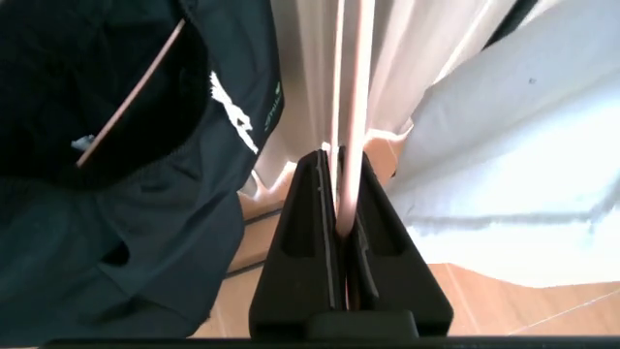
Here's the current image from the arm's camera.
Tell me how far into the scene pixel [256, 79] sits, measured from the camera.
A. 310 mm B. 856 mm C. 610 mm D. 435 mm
D
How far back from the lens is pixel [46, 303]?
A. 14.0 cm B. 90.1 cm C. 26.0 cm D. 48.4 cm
C
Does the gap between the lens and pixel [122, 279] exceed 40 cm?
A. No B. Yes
A
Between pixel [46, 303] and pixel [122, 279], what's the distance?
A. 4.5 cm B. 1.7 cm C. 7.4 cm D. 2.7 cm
C
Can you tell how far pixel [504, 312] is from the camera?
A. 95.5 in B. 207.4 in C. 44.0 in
C
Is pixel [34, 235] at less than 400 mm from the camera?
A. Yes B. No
A
